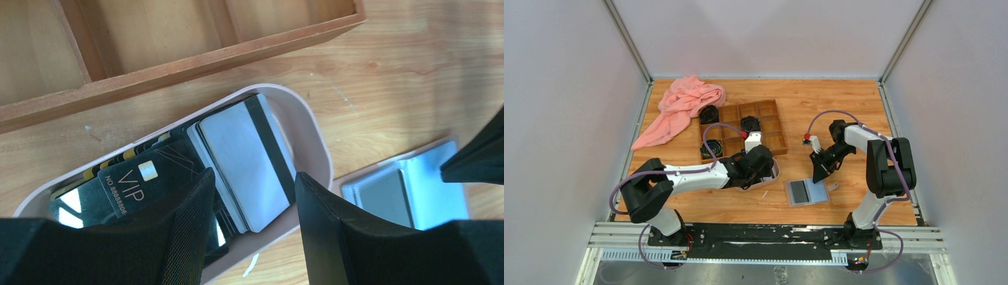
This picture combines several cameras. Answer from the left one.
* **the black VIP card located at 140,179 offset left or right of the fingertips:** 2.8 inches to the left
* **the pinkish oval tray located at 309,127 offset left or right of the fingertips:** 1.5 inches to the right
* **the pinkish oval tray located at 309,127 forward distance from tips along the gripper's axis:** 1.7 inches
